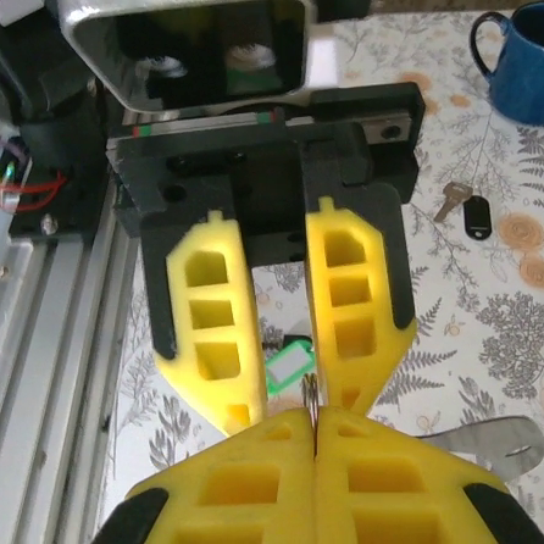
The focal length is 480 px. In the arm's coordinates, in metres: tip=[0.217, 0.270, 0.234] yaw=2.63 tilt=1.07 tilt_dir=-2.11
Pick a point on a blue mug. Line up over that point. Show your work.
Blue mug: at (542, 75)
Where the gripper would land: (301, 540)
Error right in the picture ~ 0.222 m
Error up in the picture ~ 0.352 m
Picture right, in the arm's axes = (cos(yaw), sin(yaw)) = (cos(2.63), sin(2.63)) = (-0.872, 0.490)
Picture up, in the arm's axes = (-sin(yaw), cos(yaw)) = (-0.490, -0.872)
Move = error right * picture right + error up * picture up = 0.222 * (-0.872, 0.490) + 0.352 * (-0.490, -0.872) = (-0.366, -0.198) m
Target = tip + move = (0.217, 0.270) + (-0.366, -0.198) = (-0.149, 0.072) m
Length of the move = sqrt((-0.366)**2 + (-0.198)**2) = 0.416 m
Already lined up (within 0.02 m)? 0.416 >= 0.02, so no
